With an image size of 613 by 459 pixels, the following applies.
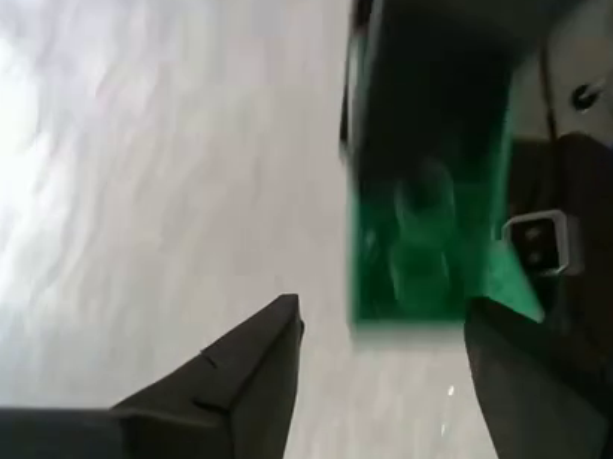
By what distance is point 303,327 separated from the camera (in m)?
0.26

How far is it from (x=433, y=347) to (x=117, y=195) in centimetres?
21.3

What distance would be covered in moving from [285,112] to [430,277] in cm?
20.2

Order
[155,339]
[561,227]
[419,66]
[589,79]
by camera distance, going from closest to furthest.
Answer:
[419,66] → [155,339] → [561,227] → [589,79]

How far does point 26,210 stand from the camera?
202 millimetres

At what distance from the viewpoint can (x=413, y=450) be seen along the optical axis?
0.947ft

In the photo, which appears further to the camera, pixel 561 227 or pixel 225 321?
pixel 561 227

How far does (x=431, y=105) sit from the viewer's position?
8.6 centimetres

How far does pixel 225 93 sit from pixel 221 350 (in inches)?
8.20

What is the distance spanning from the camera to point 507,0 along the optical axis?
7.5 centimetres

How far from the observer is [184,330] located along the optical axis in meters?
0.23

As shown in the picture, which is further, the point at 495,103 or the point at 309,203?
the point at 309,203

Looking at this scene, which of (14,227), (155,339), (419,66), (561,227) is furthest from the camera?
(561,227)

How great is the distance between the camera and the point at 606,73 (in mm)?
2420

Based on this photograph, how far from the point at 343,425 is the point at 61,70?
0.23m

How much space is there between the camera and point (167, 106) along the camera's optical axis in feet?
0.80

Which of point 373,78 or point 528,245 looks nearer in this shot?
point 373,78

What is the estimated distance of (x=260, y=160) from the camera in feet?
0.88

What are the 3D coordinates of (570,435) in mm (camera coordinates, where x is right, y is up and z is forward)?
(36, -28, 63)

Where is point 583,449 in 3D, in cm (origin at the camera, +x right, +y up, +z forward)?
(3.6, -2.9, 6.0)

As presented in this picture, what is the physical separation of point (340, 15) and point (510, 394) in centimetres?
29.7

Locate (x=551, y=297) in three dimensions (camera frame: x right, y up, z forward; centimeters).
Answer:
(17.2, -4.8, 33.1)

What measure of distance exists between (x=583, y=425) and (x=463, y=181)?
0.05 metres
